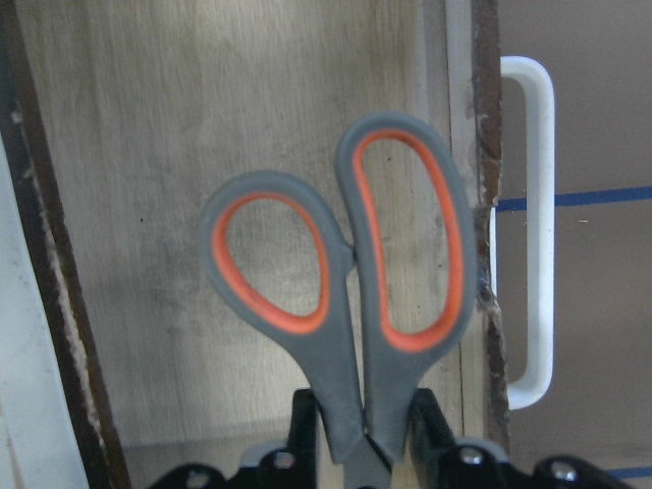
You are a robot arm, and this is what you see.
depth at the spot at pixel [345, 231] (centimeters):
23
3D distance between the spot at pixel [345, 231] and the spot at pixel [243, 373] (centimeters):
10
the spot at pixel [149, 86] to the spot at pixel [509, 230] dist (centimeters):
28
camera depth of the spot at pixel [533, 189] (centimeters):
24
